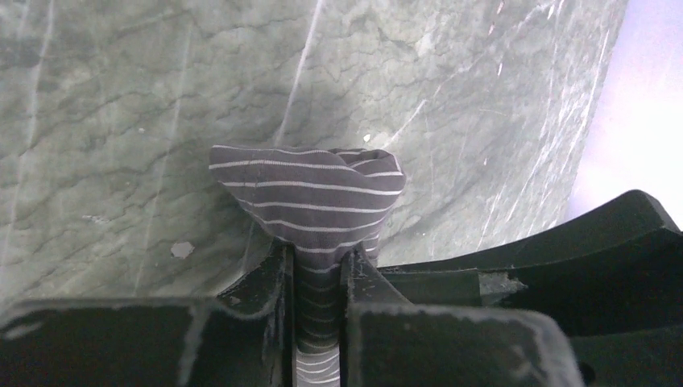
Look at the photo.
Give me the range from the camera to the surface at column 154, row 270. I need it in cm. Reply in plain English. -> About 12.4 cm from the camera.
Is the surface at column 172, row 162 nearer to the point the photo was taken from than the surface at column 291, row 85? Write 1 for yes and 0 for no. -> 1
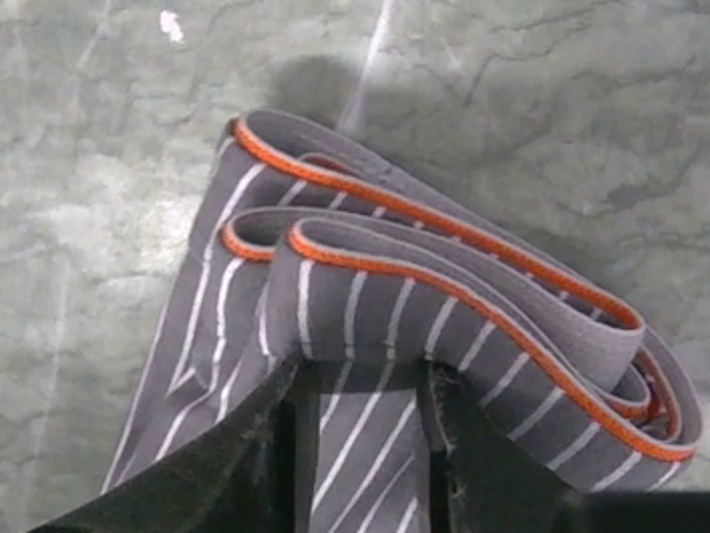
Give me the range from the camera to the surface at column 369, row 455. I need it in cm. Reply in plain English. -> About 15.8 cm from the camera.
